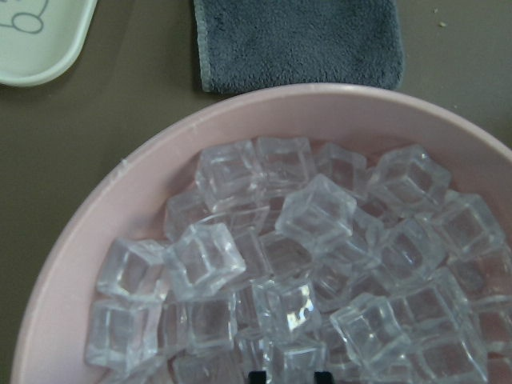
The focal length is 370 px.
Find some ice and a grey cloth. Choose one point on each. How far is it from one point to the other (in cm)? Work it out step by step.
Ice: at (317, 214), depth ≈ 15.8 cm
Grey cloth: at (257, 44), depth ≈ 22.0 cm
Difference across the image ≈ 10.0 cm
Depth difference = 22.0 - 15.8 = 6.2 cm
Distance = √(difference across the image² + depth difference²) = √(10.0² + 6.2²) = 11.8 cm
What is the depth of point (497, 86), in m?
0.241
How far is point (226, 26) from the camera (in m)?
0.221
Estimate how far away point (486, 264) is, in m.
0.156
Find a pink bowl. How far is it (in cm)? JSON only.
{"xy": [369, 120], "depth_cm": 14.1}
